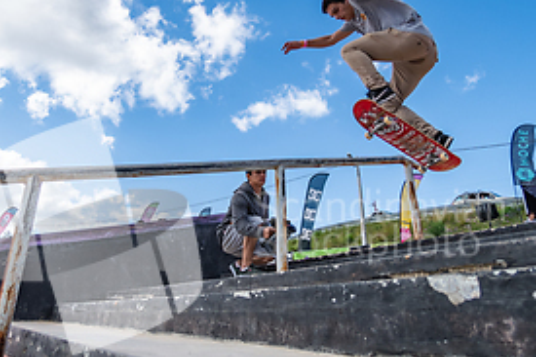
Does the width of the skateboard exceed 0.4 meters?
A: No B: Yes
A
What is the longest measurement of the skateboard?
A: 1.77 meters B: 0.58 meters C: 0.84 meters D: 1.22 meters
C
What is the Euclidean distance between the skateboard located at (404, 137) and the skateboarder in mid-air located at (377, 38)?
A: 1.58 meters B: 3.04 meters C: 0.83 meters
C
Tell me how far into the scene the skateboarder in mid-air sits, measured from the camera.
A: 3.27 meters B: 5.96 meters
A
